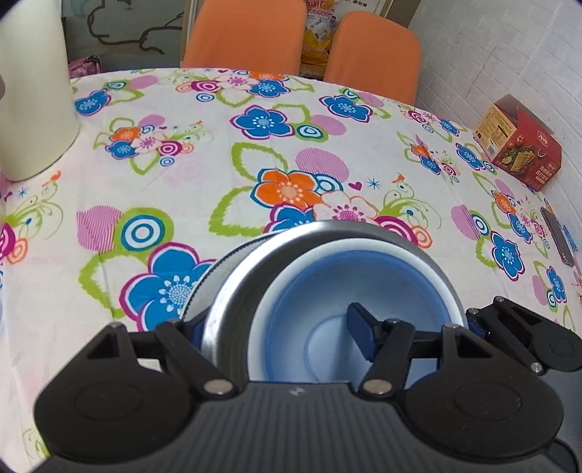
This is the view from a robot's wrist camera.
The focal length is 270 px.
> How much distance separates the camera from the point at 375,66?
Maybe 78.9 centimetres.
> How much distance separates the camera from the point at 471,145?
Maybe 50.2 centimetres.
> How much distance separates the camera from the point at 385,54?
Maybe 76.4 centimetres.
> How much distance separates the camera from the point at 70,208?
Maybe 18.5 centimetres.
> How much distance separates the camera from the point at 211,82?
Maybe 35.9 centimetres.
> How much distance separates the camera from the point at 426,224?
Maybe 29.3 centimetres.
